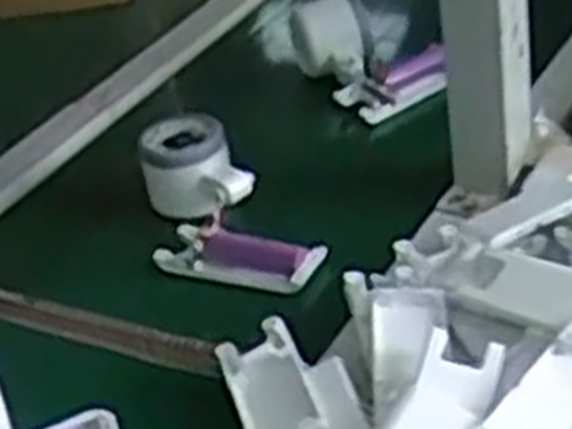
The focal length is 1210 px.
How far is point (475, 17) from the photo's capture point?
76.5 cm

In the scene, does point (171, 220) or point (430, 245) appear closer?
point (430, 245)

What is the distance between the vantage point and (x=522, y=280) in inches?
25.14

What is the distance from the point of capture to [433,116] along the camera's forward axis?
84.0 centimetres

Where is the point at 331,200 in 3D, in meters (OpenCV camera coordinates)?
(0.036, -0.011, 0.968)

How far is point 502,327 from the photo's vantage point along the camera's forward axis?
2.096 ft

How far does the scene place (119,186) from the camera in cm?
81.2

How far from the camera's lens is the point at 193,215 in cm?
80.8

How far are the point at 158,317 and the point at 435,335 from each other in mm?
234

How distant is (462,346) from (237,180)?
0.707 feet

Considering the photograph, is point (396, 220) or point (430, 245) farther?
point (396, 220)

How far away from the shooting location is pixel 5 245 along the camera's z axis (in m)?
0.81

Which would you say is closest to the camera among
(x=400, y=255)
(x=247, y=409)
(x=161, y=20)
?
(x=247, y=409)

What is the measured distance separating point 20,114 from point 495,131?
19.41 inches

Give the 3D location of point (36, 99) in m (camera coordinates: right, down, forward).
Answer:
(-0.226, -0.104, 1.099)

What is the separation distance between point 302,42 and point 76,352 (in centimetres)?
33.0

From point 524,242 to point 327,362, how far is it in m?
0.15

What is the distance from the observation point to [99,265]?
2.591 ft

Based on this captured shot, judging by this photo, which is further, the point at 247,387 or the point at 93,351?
the point at 93,351

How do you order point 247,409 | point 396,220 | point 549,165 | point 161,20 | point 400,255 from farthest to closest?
point 161,20 > point 396,220 > point 549,165 > point 400,255 > point 247,409

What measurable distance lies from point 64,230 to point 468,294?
0.28 meters

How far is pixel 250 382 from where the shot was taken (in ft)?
2.06

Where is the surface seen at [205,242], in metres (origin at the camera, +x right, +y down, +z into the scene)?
(-0.051, 0.017, 0.763)
